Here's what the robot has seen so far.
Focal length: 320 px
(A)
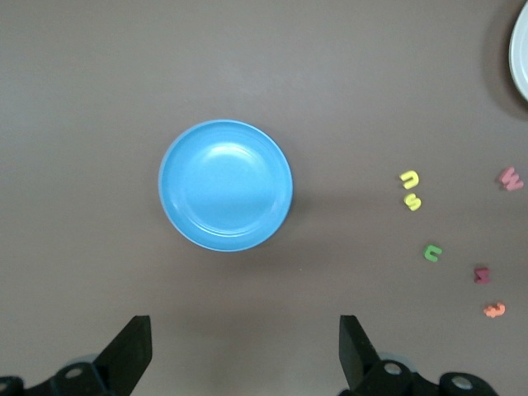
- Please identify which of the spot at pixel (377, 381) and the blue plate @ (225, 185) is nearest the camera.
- The spot at pixel (377, 381)
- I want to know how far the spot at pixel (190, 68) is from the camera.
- ~46.4 cm
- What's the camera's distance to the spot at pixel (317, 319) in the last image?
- ~53.9 cm
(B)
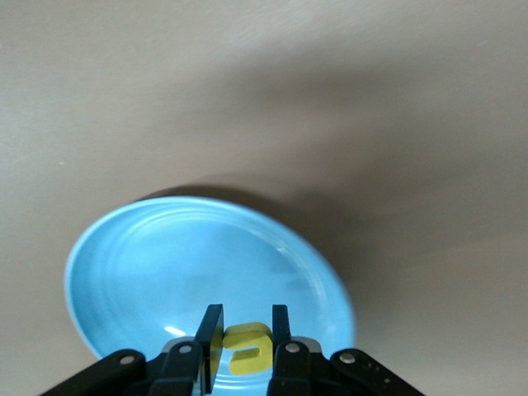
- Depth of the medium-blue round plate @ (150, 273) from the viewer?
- ~22.6 cm
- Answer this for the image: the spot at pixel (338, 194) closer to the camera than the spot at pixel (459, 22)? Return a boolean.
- False
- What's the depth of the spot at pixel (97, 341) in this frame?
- ~23.9 cm
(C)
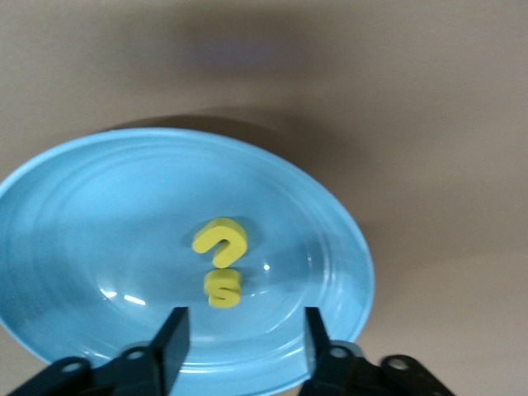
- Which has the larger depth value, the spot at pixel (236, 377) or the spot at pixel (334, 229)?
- The spot at pixel (236, 377)
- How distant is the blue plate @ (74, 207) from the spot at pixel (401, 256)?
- ~17.8 cm
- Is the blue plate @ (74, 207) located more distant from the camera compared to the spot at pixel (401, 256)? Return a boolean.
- False
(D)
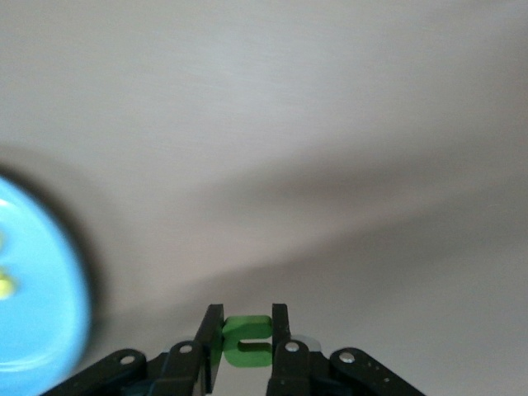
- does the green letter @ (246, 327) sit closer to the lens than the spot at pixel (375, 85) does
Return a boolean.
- True
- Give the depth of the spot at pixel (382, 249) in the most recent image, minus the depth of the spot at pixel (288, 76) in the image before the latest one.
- 8.8 cm
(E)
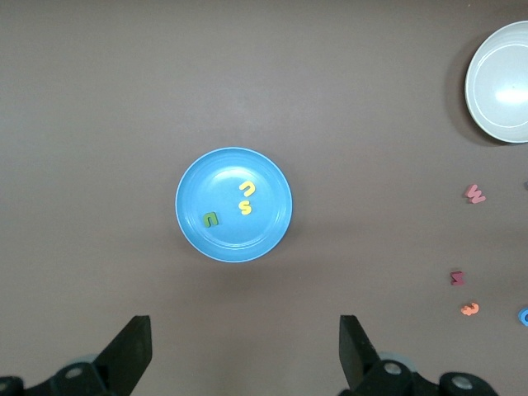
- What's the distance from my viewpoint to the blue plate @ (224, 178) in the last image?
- ~55.6 cm
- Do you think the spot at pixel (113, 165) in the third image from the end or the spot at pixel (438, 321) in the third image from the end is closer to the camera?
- The spot at pixel (113, 165) in the third image from the end
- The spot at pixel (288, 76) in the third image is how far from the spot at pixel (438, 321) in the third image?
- ~19.4 cm
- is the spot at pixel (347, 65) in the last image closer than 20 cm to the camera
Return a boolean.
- False
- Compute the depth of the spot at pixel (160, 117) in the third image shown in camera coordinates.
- ~13.9 cm
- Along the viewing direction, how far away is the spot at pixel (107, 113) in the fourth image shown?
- ~21.5 cm
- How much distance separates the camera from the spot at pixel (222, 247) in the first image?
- ~49.6 cm
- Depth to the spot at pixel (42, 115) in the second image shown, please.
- ~18.9 cm
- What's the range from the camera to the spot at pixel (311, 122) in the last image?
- ~55.3 cm
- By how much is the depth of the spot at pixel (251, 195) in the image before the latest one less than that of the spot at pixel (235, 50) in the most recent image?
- 31.4 cm
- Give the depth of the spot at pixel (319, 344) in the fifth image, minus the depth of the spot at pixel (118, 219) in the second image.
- 41.1 cm
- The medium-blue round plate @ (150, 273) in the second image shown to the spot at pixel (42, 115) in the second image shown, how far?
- ~12.1 cm
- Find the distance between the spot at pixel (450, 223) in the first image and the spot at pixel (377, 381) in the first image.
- ~47.8 cm
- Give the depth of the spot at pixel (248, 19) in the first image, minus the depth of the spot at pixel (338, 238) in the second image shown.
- 25.0 cm
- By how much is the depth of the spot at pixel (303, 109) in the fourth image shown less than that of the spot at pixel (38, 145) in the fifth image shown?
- 33.9 cm
